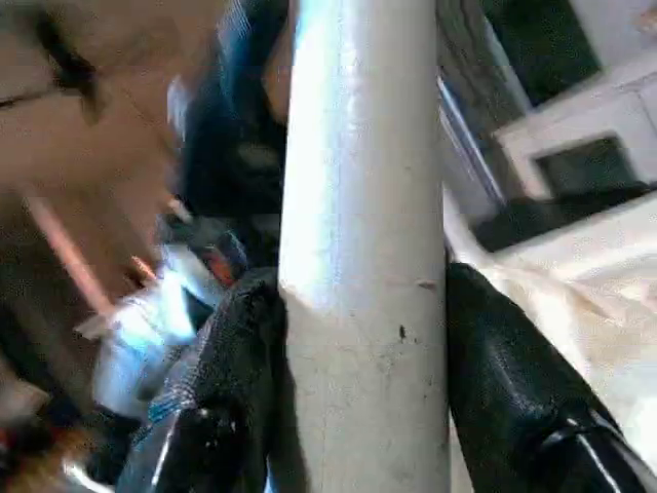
Need depth of point x=368, y=140 from the camera. [meters] Leave out the unit.
Answer:
0.087
What is the depth value of point x=350, y=383 (meters)? Leave out the unit.
Answer:
0.077
Is the separation between the white tube leg @ x=359, y=205 and the camera under 0.04 metres?
Answer:
no
Where along the depth axis is point x=351, y=381, counting from the camera (meters)? Leave out the unit.
Answer:
0.077
Tell me the distance between the camera and point x=392, y=278. [meters] Leave out the unit.
Answer:
0.082
What's the distance from my viewpoint to point x=360, y=150 (meters)? Leave out the unit.
Answer:
0.087
depth from camera for point x=352, y=326
[meters] Leave out the unit.
Answer:
0.079
